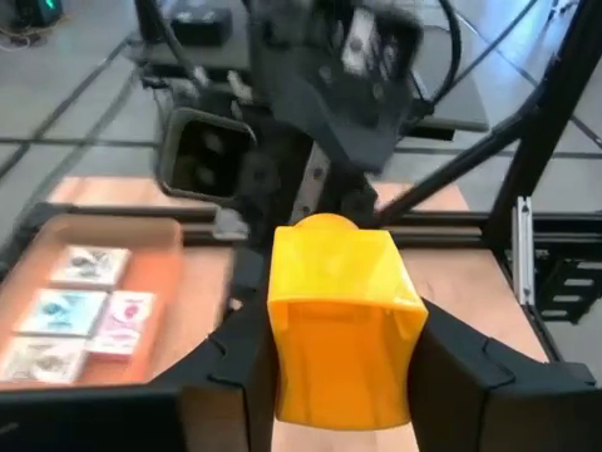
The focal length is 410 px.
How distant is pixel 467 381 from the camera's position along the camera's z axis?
0.06 metres

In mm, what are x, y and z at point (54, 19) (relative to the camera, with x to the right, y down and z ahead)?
(-2465, -2063, 4014)

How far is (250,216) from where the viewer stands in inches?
8.58

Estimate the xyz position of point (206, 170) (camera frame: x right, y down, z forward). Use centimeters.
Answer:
(-5.1, -3.0, 21.9)

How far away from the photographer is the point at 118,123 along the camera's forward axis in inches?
105.46

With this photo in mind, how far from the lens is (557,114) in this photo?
0.50m

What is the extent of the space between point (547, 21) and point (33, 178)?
515.7cm

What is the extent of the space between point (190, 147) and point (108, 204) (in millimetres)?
548

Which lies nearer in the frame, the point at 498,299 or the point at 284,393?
the point at 284,393

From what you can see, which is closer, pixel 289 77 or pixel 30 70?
pixel 289 77

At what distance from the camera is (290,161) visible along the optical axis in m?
0.21

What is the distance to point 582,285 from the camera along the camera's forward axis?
27.24 inches

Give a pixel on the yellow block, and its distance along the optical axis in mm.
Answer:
[341, 314], 83 mm

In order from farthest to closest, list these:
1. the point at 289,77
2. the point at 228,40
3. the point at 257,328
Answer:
the point at 228,40
the point at 289,77
the point at 257,328

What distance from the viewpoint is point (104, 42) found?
150.76 inches

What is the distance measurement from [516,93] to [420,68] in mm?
2766

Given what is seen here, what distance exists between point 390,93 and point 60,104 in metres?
3.26

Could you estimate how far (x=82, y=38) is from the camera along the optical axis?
12.683ft
